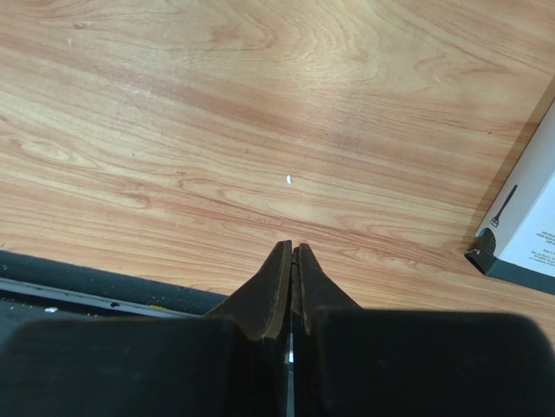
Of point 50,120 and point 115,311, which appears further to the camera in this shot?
point 115,311

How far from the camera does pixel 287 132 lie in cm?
21.4

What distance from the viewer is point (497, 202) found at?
22.7 cm

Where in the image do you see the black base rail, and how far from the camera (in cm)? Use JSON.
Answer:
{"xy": [56, 278], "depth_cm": 26.0}

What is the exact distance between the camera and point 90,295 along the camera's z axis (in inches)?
10.48

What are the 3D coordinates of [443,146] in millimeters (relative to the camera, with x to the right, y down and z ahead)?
(100, -37, 218)

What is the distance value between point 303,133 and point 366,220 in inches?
2.76

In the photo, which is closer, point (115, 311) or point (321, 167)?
point (321, 167)

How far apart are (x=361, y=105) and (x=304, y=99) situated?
1.25 inches

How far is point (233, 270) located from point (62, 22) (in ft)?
0.552

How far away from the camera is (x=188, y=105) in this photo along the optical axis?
206mm

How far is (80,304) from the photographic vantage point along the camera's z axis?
265 millimetres

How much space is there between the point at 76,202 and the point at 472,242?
255 mm

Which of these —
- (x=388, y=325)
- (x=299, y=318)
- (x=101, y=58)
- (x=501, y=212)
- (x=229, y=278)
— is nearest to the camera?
(x=388, y=325)

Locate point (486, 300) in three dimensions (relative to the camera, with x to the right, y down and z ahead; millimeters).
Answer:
(154, 68, 268)

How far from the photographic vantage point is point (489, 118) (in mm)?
211

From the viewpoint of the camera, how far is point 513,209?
0.212m

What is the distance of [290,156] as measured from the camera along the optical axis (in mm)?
219
